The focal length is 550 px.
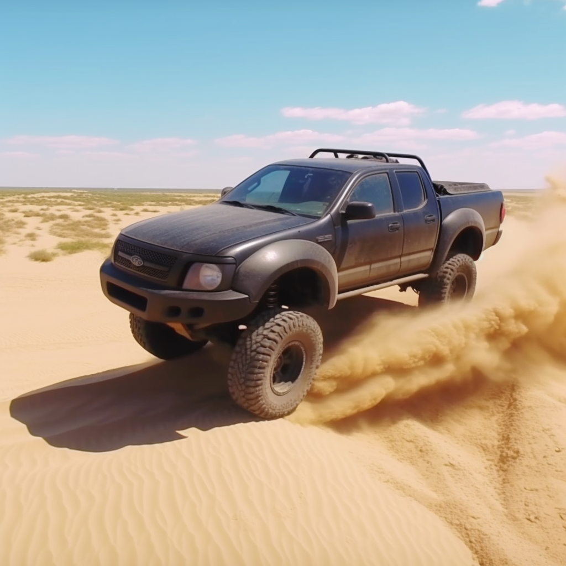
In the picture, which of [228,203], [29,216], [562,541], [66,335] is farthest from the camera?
[29,216]

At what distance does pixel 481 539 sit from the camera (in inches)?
155

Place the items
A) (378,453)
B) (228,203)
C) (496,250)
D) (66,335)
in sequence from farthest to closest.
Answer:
(496,250) > (66,335) > (228,203) > (378,453)

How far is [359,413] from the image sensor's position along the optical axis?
17.4 feet

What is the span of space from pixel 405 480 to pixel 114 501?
2270 millimetres

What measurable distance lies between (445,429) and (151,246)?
10.9 feet

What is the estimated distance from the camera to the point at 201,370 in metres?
5.79

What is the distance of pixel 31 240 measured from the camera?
19.1 metres

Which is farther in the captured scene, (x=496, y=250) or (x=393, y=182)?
(x=496, y=250)

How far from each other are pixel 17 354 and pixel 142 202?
4736 centimetres

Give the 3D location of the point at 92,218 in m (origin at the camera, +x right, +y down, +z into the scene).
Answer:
(-9.73, -3.32, 28.14)

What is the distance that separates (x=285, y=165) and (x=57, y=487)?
3734mm

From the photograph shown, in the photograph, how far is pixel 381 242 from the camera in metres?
5.46

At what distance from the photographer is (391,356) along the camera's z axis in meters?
5.52

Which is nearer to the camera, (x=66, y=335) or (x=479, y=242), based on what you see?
(x=479, y=242)

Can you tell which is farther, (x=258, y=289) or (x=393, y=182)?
(x=393, y=182)

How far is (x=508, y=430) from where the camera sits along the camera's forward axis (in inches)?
209

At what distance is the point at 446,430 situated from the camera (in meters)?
5.41

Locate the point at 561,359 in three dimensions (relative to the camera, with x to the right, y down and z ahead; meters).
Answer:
(3.29, 0.90, 6.51)

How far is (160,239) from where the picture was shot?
448cm

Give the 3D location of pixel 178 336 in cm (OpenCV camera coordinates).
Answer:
(-111, 56, 582)

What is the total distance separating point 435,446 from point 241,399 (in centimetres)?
190

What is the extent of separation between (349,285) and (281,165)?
5.14ft
